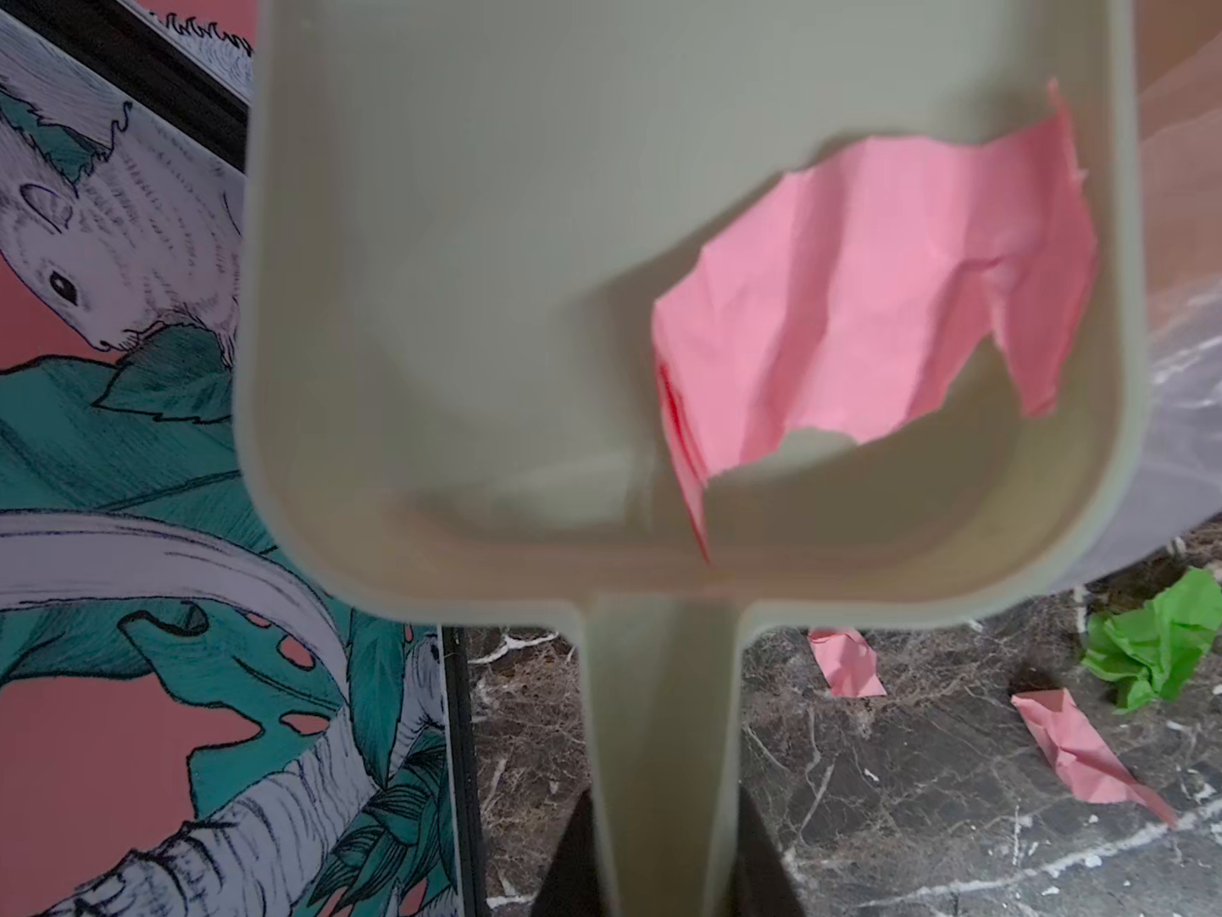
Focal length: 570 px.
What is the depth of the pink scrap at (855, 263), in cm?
7.9
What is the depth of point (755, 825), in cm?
8.3
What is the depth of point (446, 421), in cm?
9.4
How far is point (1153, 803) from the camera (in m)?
0.301
